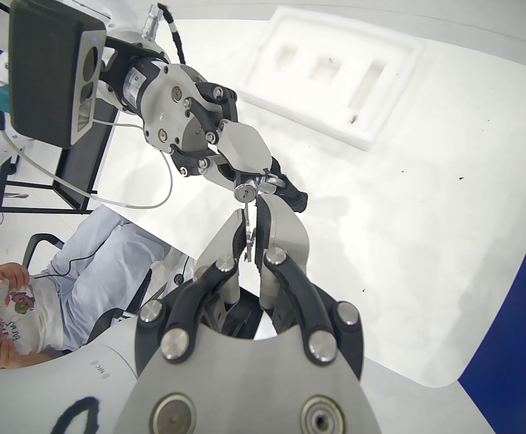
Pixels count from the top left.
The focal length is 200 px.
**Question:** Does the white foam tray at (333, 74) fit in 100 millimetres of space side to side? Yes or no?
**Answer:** no

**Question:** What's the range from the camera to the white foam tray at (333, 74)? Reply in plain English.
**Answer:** The camera is 368 millimetres from the white foam tray at (333, 74).

